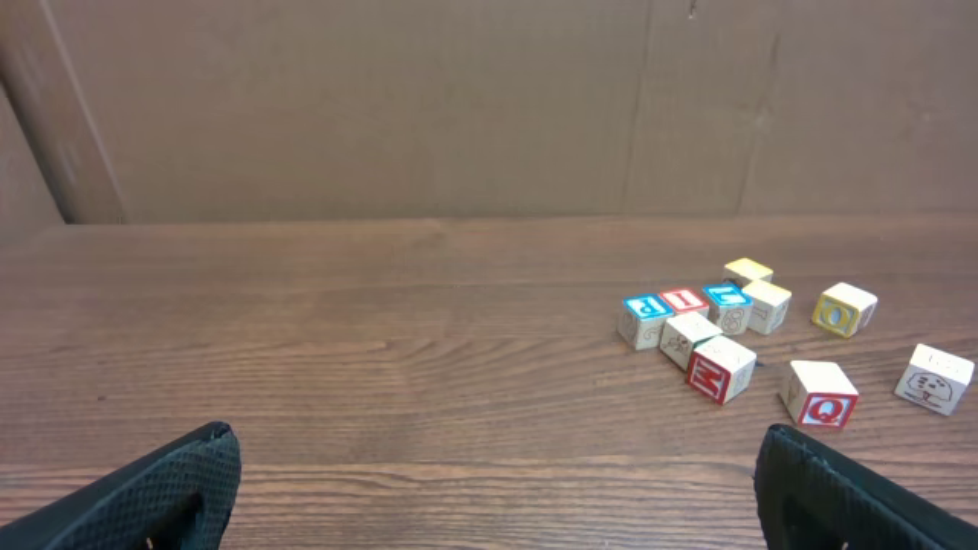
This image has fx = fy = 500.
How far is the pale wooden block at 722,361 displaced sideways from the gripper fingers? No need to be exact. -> right 16 centimetres
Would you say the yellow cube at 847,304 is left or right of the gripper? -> right
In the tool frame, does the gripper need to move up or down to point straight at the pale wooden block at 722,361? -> down
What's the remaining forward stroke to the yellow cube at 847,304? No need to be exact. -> 27 centimetres
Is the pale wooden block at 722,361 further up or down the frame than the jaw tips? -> up
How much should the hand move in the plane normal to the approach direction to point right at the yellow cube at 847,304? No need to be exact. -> right 28 centimetres, down 12 centimetres
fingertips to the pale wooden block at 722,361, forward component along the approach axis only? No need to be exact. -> 20 centimetres
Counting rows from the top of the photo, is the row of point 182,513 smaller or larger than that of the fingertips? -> larger
